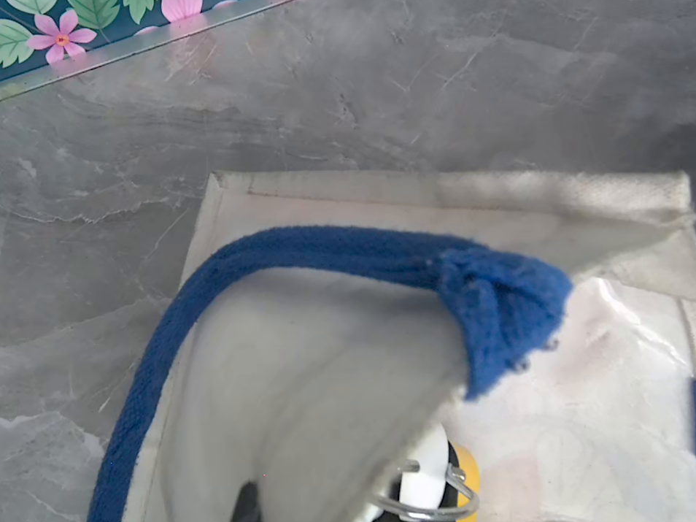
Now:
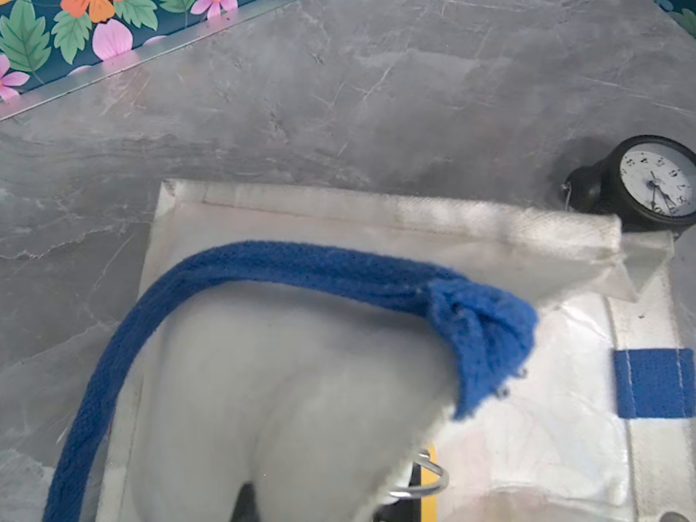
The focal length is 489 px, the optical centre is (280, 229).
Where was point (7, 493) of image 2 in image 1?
[50, 453]
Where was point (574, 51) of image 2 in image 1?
[691, 51]
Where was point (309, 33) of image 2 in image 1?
[389, 9]
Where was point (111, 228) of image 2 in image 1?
[167, 200]
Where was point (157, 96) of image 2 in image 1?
[223, 65]
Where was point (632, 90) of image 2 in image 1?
out of view
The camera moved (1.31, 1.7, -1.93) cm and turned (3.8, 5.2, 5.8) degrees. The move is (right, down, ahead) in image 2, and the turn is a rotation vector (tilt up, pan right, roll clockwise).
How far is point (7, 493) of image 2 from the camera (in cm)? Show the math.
Match in image 1: (50, 453)
Lens distortion: small, but non-square pixels can throw off triangulation
Estimated depth ≈ 34.5 cm
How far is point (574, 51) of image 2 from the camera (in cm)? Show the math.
Match in image 1: (691, 51)
Lens distortion: small, but non-square pixels can throw off triangulation
Estimated depth ≈ 51.9 cm
